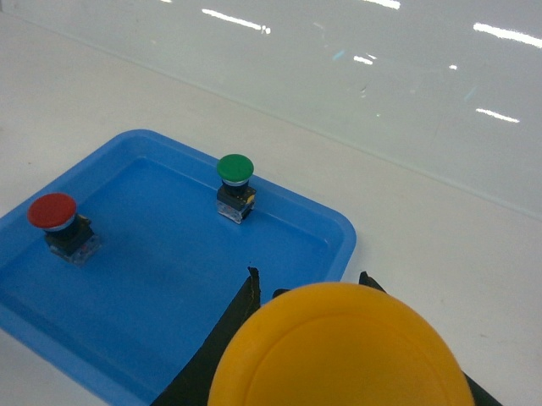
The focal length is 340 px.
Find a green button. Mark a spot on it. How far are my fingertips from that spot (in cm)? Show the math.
Where the fingertips would meet: pixel (305, 287), depth ≈ 10.1 cm
Green button: pixel (235, 168), depth ≈ 34.5 cm
Ahead = object depth - fingertip depth = 34.5 - 10.1 = 24.4 cm
Right of the fingertips ≈ -4.9 cm
Down from the fingertips ≈ -6.6 cm
Distance = √(ahead² + right² + down²) = √(24.4² + (-4.9)² + (-6.6)²) = 25.7 cm
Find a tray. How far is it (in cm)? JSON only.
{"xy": [121, 320], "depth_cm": 31.0}
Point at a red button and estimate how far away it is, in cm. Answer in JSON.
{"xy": [49, 211], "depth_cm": 29.5}
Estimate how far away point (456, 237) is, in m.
0.42
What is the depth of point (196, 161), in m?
0.42
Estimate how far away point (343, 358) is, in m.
0.06
